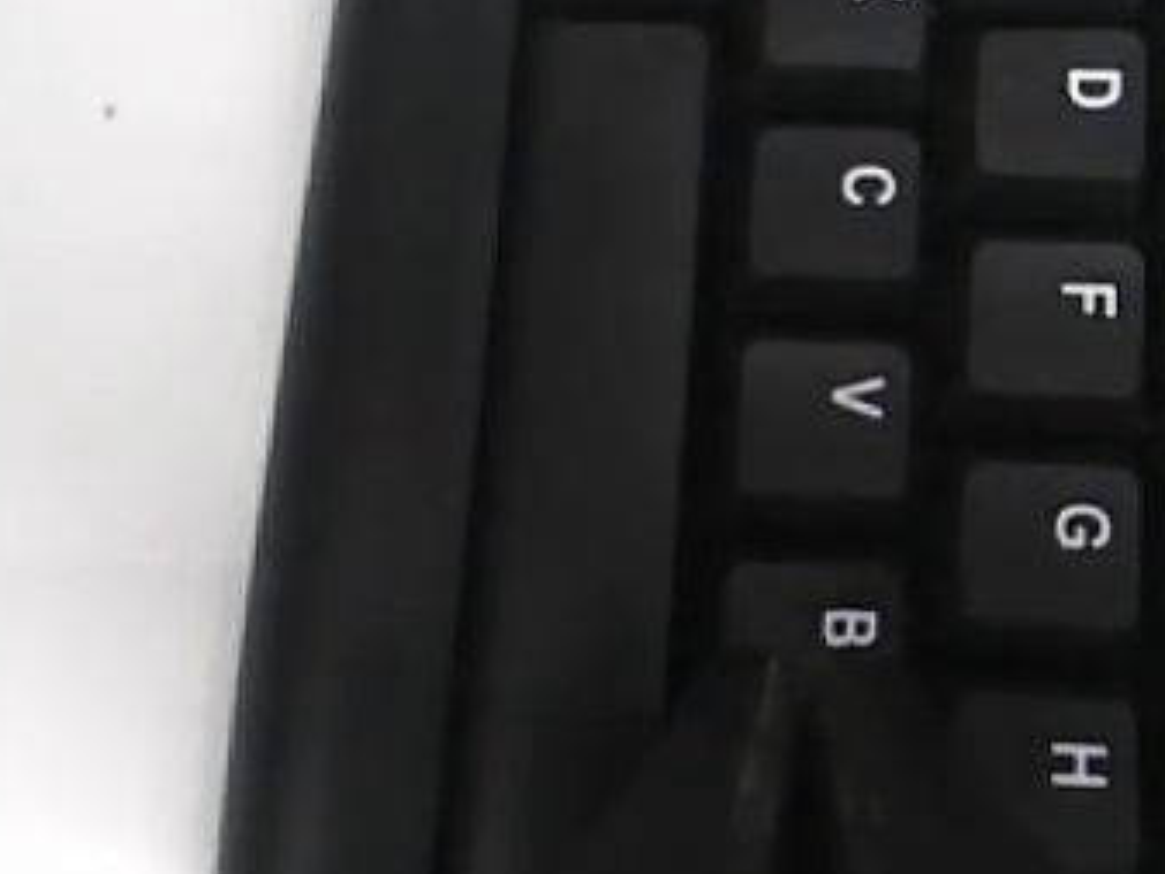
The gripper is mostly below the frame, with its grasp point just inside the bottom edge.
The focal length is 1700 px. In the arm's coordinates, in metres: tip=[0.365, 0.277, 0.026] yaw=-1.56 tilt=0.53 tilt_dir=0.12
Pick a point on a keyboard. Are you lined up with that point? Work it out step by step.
Keyboard: pixel (1132, 181)
Where the gripper would land: (806, 844)
Error right in the image ≈ 0.027 m
Error up in the image ≈ 0.055 m
Image right, in the arm's axes = (cos(yaw), sin(yaw)) = (cos(-1.56), sin(-1.56)) = (0.011, -1.000)
Image up, in the arm's axes = (-sin(yaw), cos(yaw)) = (1.000, 0.011)
Move = error right × image right + error up × image up = 0.027 × (0.011, -1.000) + 0.055 × (1.000, 0.011) = (0.055, -0.026) m
New position = tip + move = (0.365, 0.277) + (0.055, -0.026) = (0.420, 0.251) m
Length of the move = √(0.055² + (-0.026)²) = 0.061 m
Lined up (within 0.02 m)? 0.061 ≥ 0.02, so no
